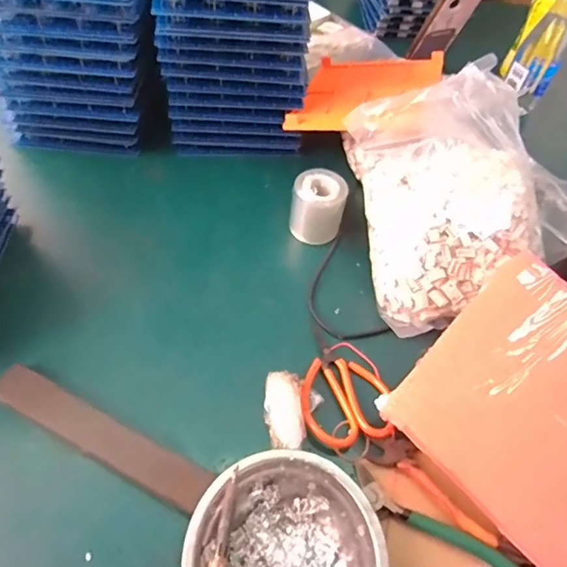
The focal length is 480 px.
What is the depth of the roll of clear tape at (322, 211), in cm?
53.5
